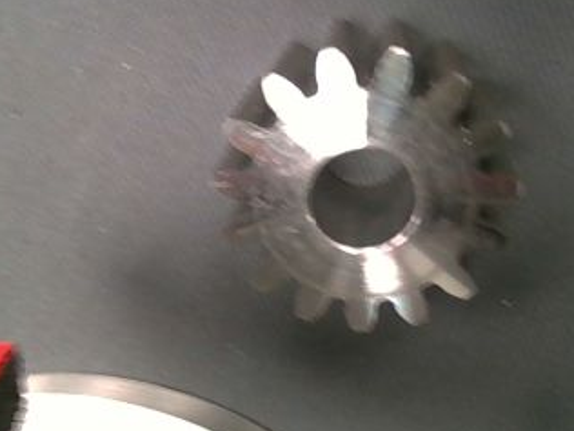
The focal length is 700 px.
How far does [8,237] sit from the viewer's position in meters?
0.130

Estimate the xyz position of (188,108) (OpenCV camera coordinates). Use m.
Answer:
(-0.017, -0.018, 0.116)

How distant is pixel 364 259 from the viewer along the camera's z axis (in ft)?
0.321

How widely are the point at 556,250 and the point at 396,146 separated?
45mm

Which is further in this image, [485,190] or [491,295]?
[491,295]

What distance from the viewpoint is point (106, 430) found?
13.5 centimetres

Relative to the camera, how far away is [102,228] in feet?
0.417

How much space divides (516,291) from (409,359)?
0.023 metres

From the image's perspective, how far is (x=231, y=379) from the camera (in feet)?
0.449

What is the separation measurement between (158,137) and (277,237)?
0.033 m

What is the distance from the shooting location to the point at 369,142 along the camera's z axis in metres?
0.091

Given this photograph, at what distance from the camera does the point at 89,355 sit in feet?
0.453

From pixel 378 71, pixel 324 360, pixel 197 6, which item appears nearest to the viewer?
pixel 378 71

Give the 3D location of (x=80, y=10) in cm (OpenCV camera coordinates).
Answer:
(-3.3, -3.3, 11.1)

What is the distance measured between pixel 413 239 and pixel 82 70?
6.1 centimetres

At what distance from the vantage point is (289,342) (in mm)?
132

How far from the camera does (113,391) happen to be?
135 mm

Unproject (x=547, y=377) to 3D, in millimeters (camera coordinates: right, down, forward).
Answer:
(48, 30, 129)

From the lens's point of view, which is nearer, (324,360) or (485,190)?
(485,190)

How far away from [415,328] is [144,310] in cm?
5.1

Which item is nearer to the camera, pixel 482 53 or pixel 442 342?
pixel 482 53

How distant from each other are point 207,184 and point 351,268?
3.5 centimetres

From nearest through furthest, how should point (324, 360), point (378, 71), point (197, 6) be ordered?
point (378, 71) → point (197, 6) → point (324, 360)
